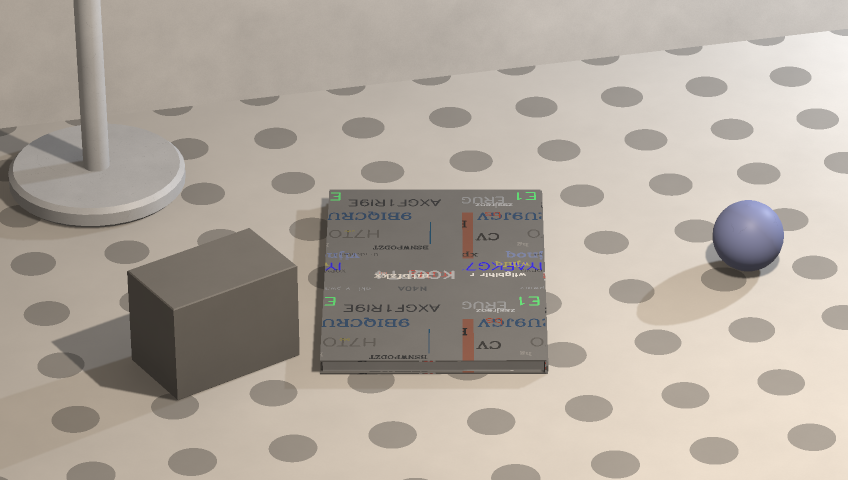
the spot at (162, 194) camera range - 7.8 feet
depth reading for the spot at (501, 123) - 8.1 feet
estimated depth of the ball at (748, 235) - 7.5 feet
